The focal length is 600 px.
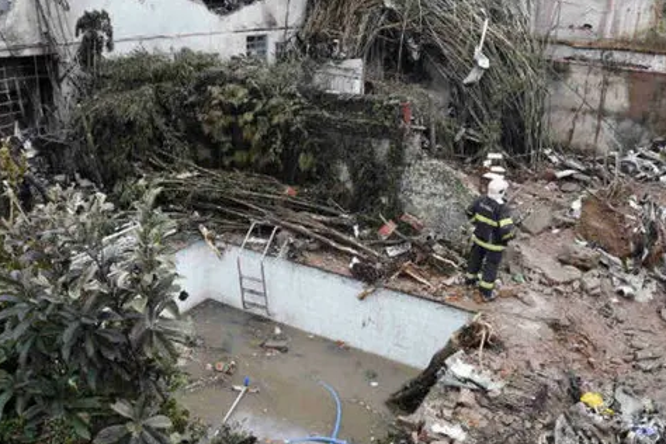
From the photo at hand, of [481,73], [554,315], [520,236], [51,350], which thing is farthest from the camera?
[481,73]

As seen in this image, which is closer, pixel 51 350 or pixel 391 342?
pixel 51 350

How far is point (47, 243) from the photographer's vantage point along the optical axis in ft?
13.5

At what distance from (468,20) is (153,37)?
21.7ft

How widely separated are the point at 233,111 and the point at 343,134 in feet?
6.49

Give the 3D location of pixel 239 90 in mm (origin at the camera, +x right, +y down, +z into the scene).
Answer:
(-1564, -2221, 10278)

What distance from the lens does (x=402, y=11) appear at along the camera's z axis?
1365 centimetres

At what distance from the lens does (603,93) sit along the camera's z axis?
496 inches

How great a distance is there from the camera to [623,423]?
6320 mm

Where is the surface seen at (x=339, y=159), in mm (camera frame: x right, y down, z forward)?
(116, -1046, 10083)

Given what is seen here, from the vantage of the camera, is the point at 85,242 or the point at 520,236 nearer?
the point at 85,242

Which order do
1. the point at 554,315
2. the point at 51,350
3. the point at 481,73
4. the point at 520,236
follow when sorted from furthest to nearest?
the point at 481,73 > the point at 520,236 > the point at 554,315 > the point at 51,350

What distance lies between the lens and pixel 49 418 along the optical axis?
408cm

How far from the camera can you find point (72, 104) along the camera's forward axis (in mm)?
10970

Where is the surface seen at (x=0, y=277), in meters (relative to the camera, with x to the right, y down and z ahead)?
(-2.09, 0.35, 3.93)

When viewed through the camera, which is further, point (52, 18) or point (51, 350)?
point (52, 18)

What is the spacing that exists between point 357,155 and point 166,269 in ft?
20.2

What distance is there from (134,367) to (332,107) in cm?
668

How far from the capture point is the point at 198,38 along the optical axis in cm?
1286

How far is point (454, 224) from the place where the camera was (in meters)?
9.46

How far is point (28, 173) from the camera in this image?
1016 cm

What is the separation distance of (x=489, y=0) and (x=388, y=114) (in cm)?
572

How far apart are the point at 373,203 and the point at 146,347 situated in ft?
20.8
